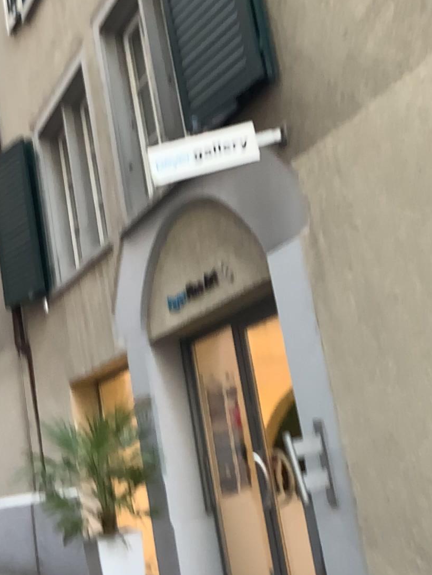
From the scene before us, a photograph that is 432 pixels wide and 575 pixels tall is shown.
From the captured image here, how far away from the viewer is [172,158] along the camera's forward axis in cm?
446

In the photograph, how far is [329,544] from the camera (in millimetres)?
4113

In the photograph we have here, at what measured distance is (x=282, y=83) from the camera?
4.18 m

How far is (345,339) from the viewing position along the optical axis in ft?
12.7

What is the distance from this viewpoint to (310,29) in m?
3.95

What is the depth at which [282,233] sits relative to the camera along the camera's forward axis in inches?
168

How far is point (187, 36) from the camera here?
4719mm

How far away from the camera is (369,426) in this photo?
3.74m
